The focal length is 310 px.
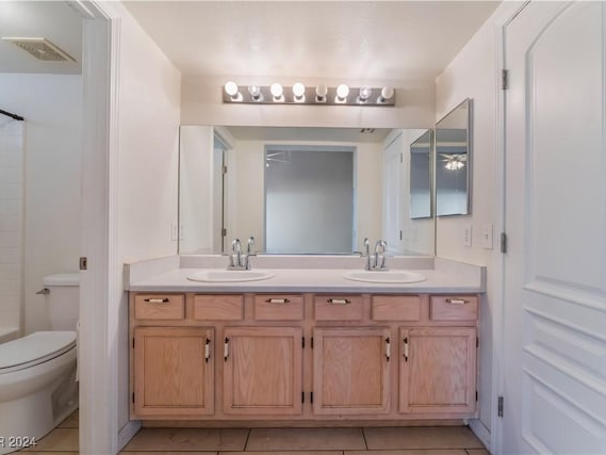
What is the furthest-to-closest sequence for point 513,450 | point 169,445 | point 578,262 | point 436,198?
point 436,198
point 169,445
point 513,450
point 578,262

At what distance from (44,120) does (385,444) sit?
302 cm

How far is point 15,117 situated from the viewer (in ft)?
7.29

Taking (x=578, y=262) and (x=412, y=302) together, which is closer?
(x=578, y=262)

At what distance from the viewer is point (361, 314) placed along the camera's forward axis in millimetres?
1548

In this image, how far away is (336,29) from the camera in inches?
62.8

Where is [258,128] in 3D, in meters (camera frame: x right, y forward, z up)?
(-0.31, 2.16, 0.70)

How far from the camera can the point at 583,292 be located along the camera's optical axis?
97 centimetres

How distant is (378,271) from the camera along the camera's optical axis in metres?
1.99

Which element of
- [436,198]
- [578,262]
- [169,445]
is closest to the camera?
[578,262]

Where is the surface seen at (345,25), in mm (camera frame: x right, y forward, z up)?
(222, 1559, 1039)

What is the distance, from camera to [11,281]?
7.43ft

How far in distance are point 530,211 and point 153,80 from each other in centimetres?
205

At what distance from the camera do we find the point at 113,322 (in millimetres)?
1491

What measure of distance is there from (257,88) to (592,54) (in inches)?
67.7

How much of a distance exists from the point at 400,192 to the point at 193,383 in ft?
5.69

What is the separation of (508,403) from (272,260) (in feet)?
4.93

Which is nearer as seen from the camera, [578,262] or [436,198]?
[578,262]

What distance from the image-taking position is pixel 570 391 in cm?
102

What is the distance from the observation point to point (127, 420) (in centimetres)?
159

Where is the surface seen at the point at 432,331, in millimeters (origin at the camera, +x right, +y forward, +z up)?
(672, 1541, -538)

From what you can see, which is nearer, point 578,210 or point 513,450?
point 578,210

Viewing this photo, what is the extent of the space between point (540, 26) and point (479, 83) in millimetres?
410
